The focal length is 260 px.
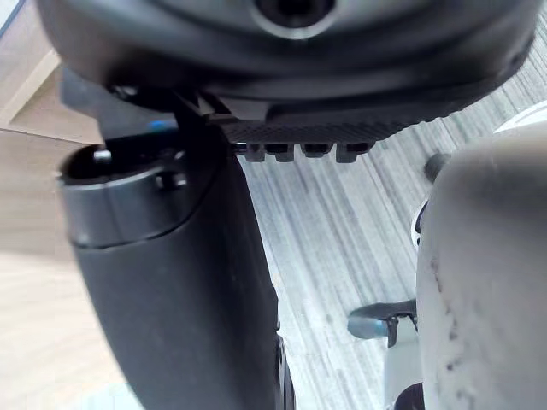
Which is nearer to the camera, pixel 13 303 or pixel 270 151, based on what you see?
pixel 270 151

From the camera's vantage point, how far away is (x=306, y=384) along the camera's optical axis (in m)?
0.72

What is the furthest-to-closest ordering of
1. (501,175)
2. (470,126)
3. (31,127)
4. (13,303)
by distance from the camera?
(470,126) > (31,127) > (13,303) > (501,175)

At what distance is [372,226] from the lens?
0.63 m

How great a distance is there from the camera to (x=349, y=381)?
66.9 centimetres

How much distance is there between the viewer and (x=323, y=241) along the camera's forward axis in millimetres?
680

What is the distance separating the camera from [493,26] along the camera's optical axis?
4.4 centimetres

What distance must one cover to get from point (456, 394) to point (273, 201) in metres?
0.65

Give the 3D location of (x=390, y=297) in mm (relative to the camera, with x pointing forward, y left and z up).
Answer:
(616, -264, -207)

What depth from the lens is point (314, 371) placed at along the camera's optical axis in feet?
2.33

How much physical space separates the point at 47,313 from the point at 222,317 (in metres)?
0.56

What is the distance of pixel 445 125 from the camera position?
0.56 m

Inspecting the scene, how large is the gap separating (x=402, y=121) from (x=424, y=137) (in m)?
0.60

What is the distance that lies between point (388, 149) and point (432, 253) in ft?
1.76

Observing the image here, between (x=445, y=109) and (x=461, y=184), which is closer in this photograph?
(x=445, y=109)

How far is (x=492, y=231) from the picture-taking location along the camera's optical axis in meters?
0.11

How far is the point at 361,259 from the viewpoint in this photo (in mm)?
640

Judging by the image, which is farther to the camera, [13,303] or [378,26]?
[13,303]

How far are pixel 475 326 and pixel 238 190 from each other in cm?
11.0

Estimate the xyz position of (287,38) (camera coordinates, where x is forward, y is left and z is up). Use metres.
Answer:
(0.044, -0.001, 0.029)

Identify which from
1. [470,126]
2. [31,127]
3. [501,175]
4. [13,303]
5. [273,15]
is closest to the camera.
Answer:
[273,15]

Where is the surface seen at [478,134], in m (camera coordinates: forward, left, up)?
(0.539, -0.416, 0.160)

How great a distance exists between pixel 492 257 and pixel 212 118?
0.12 meters
